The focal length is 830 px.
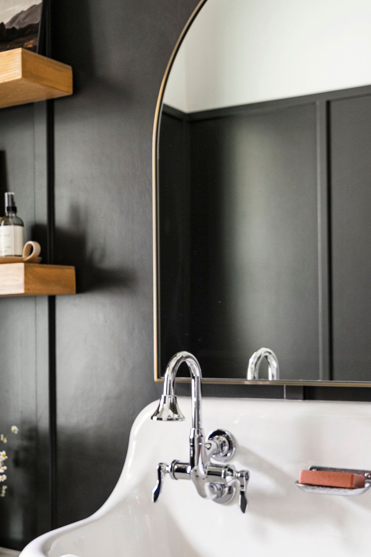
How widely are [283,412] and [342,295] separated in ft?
0.73

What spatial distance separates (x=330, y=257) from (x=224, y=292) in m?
0.22

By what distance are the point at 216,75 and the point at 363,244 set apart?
436mm

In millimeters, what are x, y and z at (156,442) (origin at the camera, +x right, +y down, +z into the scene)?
(-53, 298, 1539)

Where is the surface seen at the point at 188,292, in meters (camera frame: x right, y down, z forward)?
(0.01, 0.03, 1.57)

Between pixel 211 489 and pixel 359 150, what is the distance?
62 cm

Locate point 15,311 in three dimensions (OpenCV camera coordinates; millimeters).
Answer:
(-370, 70, 1831)

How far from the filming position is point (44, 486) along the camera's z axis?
69.4 inches

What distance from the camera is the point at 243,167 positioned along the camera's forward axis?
4.95 feet

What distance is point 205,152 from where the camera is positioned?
5.10 ft

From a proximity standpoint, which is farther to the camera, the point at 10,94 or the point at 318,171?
the point at 10,94

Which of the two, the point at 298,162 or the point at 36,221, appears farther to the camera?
the point at 36,221

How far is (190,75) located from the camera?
1.58 m

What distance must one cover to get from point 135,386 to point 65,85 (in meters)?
0.63

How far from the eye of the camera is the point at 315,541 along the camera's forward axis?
52.8 inches

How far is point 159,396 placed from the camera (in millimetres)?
1621

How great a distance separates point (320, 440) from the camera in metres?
1.37

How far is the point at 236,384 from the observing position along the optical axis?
150cm

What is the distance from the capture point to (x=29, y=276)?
158cm

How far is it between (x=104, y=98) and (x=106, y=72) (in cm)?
5

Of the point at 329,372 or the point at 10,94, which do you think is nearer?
the point at 329,372
